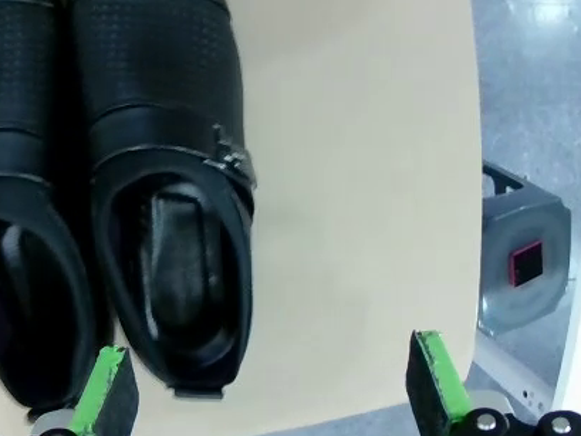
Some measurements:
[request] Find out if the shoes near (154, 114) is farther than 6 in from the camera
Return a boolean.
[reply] True
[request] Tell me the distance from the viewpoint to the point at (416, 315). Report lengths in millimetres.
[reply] 333 mm
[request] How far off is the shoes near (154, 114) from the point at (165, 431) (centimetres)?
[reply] 22.1 cm
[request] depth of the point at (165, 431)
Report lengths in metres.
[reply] 0.327 m
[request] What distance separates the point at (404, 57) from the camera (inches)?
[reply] 11.4 in
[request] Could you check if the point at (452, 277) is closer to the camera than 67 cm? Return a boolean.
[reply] True
